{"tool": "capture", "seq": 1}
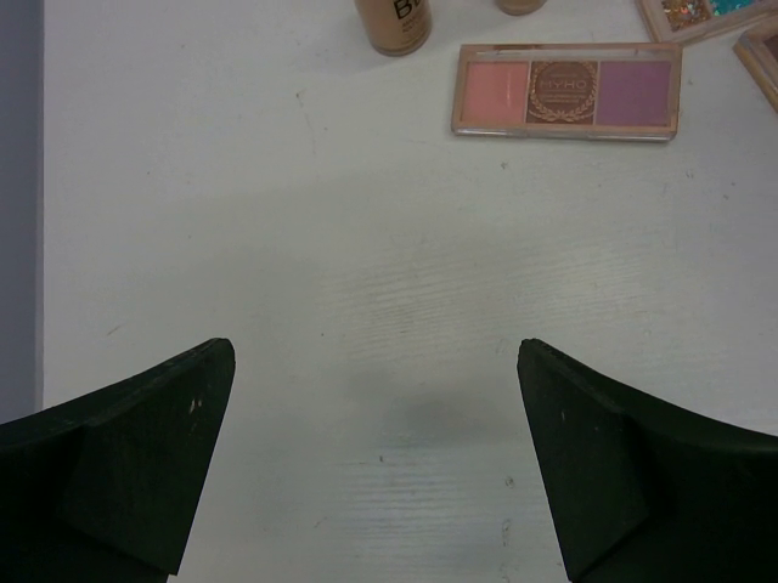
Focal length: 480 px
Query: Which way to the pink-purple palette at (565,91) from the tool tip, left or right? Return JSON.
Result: {"answer": "right"}
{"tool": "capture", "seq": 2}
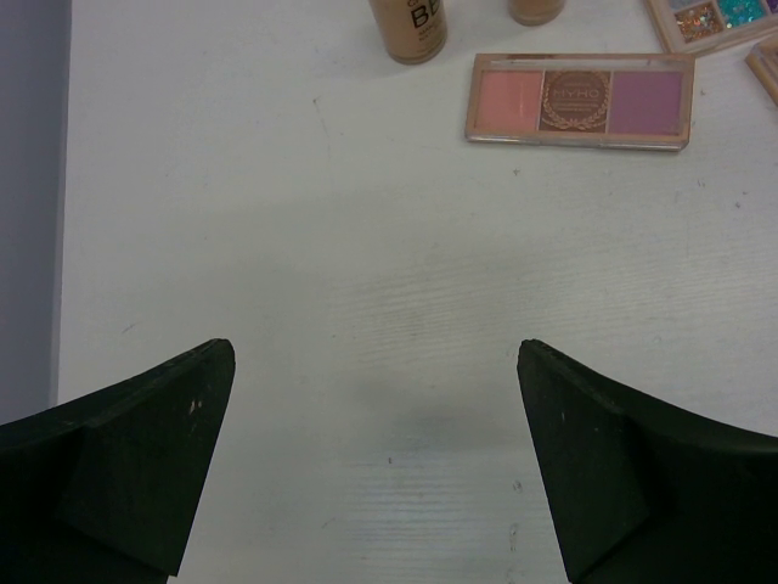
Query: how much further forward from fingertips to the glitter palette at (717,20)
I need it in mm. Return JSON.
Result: {"answer_mm": 165}
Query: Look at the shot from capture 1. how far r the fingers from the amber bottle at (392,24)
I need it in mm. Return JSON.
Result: {"answer_mm": 175}
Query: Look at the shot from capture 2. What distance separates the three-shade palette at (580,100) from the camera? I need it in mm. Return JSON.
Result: {"answer_mm": 235}
